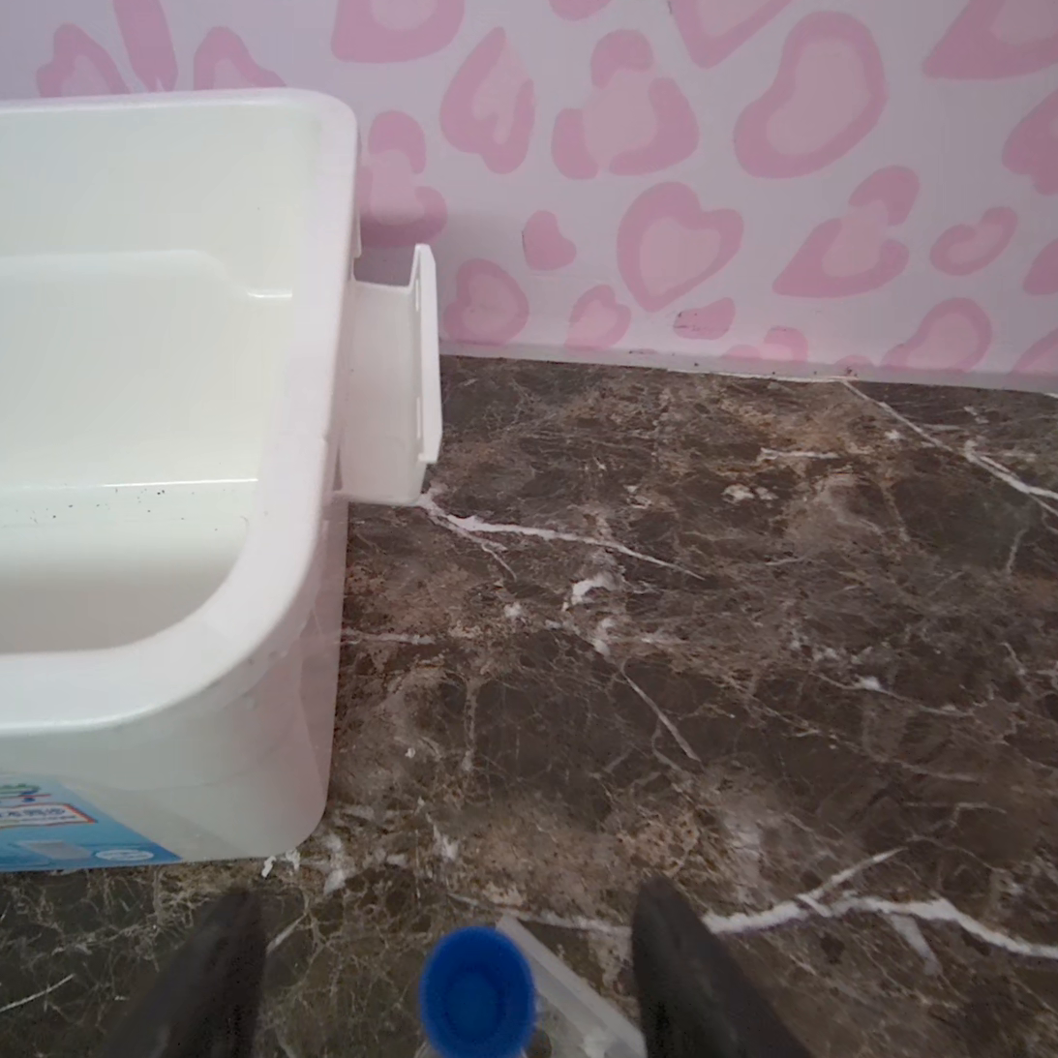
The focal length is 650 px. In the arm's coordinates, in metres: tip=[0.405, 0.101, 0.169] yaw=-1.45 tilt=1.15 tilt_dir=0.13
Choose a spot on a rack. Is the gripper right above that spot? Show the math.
Rack: at (571, 1053)
Where the gripper would land: (435, 920)
Error right in the picture ≈ 0.037 m
Error up in the picture ≈ -0.007 m
Picture right, in the arm's axes = (cos(yaw), sin(yaw)) = (cos(-1.45), sin(-1.45)) = (0.121, -0.993)
Picture up, in the arm's axes = (-sin(yaw), cos(yaw)) = (0.993, 0.121)
Move = error right × picture right + error up × picture up = 0.037 × (0.121, -0.993) + (-0.007) × (0.993, 0.121) = (-0.002, -0.038) m
Target = tip + move = (0.405, 0.101) + (-0.002, -0.038) = (0.403, 0.063) m
Length of the move = √((-0.002)² + (-0.038)²) = 0.038 m
Lined up (within 0.02 m)? 0.038 ≥ 0.02, so no
